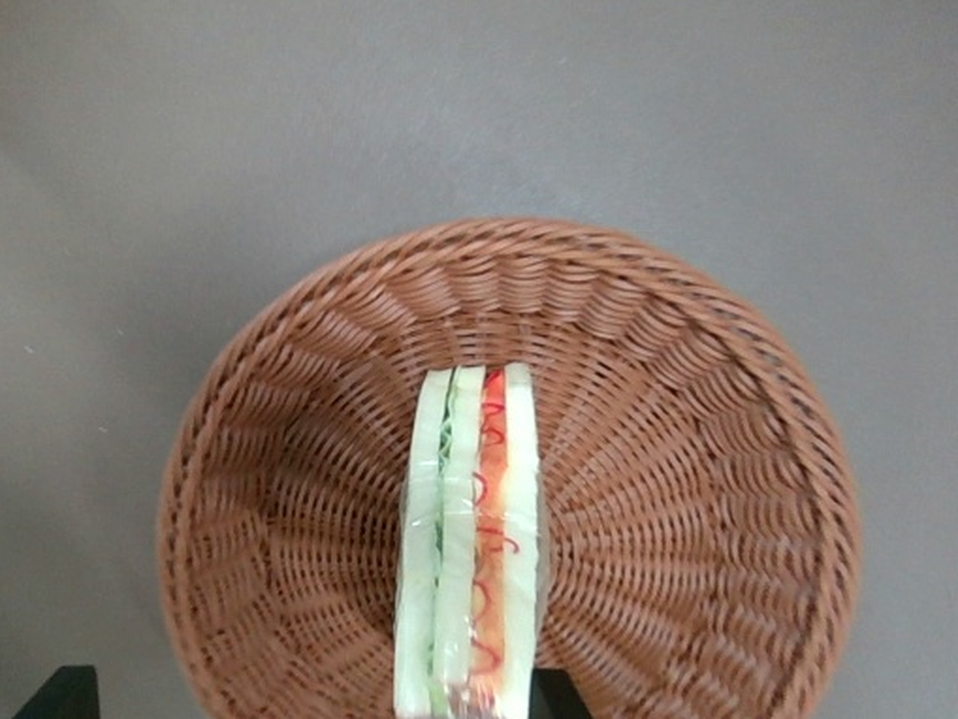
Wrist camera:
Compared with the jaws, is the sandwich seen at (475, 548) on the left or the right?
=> Pretty sure it's right.
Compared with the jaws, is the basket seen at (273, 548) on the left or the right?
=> Pretty sure it's left.
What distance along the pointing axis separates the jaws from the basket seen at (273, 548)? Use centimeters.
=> 19.4 centimeters more.
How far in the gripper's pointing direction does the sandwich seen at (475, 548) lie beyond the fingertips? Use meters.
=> Around 0.102 meters forward.
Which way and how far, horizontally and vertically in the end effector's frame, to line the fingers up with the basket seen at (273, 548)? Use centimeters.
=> It's 3.6 centimeters left and 3.1 centimeters down.
